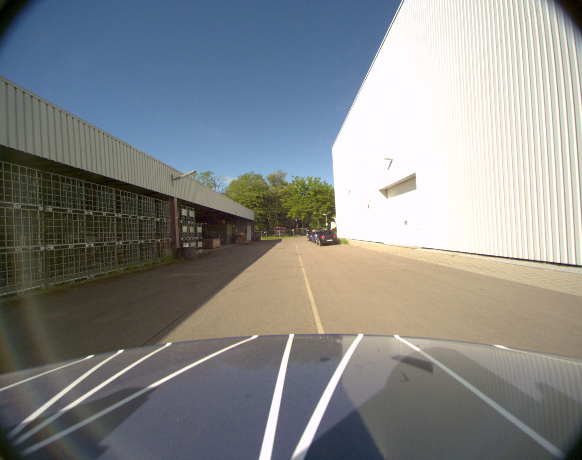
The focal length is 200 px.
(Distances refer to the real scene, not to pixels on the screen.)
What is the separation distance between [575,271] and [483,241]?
248 centimetres

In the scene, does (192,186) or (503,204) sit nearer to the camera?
(503,204)

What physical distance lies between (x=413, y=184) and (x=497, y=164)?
19.8 feet

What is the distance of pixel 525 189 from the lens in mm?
6177

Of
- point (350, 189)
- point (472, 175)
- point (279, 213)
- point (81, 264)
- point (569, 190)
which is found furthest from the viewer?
point (279, 213)

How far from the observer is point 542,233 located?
5.79 metres

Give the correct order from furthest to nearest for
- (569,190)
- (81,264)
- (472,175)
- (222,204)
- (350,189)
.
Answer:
(350,189) > (222,204) > (472,175) > (81,264) > (569,190)

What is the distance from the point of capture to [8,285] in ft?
16.9

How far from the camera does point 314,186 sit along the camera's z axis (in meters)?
51.6

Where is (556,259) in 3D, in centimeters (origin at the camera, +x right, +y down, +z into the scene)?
(719, 74, 557)

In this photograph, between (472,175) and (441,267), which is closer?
(441,267)

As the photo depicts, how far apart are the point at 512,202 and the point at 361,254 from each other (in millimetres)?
6964

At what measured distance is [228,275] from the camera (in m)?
8.16

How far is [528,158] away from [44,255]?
1441cm

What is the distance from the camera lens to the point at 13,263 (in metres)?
6.07

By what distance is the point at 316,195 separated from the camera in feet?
161

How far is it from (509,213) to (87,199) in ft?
46.7

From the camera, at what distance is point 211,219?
39.3 meters

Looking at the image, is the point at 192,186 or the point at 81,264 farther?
the point at 192,186

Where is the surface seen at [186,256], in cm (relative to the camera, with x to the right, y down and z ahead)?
(-633, 143, 1225)

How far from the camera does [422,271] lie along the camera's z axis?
709 centimetres

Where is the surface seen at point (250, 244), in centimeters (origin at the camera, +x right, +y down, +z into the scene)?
(-543, 166, 2680)

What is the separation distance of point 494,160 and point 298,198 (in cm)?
4278
